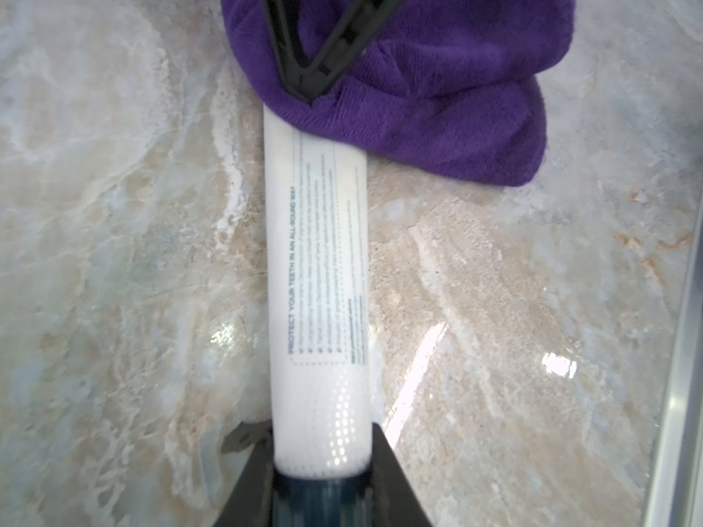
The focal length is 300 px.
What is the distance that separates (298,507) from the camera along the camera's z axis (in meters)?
0.067

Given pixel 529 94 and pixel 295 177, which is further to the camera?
pixel 529 94

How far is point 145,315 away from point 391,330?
9.0cm

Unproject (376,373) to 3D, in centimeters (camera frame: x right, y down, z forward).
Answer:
(0.9, 3.9, 11.2)

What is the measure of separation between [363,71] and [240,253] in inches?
3.11

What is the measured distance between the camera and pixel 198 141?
115mm

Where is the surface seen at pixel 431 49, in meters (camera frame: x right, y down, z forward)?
(0.030, -0.078, 0.118)

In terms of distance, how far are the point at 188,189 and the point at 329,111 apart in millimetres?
61

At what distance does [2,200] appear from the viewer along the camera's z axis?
92mm

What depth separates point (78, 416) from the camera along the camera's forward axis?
8.4 cm

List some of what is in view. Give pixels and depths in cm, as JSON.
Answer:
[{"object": "dark blue cap", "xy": [317, 498], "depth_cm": 6.8}, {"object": "white plastic toothpaste tube", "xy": [317, 254], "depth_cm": 9.2}, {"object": "purple microfibre cloth", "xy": [432, 92], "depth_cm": 12.6}]

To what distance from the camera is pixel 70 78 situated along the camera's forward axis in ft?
0.354

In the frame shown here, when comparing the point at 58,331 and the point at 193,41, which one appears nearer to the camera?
the point at 58,331

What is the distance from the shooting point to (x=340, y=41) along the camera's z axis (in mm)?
91

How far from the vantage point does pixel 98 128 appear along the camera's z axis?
0.349 ft

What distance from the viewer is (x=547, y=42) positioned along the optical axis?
129 millimetres

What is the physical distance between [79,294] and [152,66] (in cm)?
9.3
